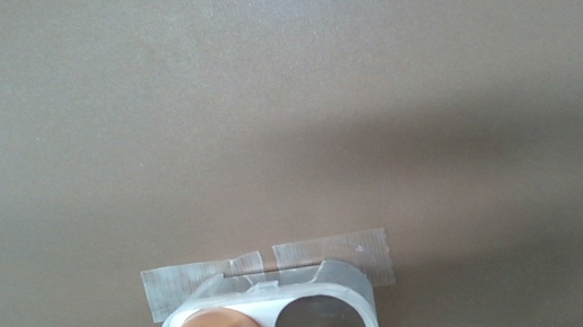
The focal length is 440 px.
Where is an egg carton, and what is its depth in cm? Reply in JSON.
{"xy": [324, 299], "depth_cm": 18.7}
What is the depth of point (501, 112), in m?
0.191
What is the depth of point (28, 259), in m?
0.233
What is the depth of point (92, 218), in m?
0.222
